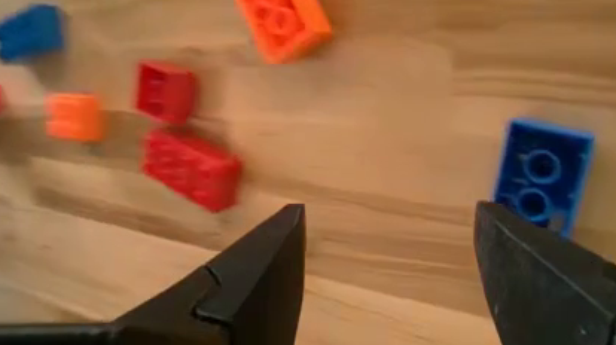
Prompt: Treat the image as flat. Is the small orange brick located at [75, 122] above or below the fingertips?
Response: Above.

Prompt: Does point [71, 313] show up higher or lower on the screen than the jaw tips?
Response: Lower.

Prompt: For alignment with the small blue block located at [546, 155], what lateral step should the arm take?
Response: 7.0 cm to the right.

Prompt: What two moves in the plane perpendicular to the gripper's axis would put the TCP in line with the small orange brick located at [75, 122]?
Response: 20.6 cm to the left, 5.2 cm down.

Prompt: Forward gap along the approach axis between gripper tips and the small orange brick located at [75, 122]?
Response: 22.8 cm.

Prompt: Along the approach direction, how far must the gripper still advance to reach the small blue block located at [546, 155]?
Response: 8.7 cm.

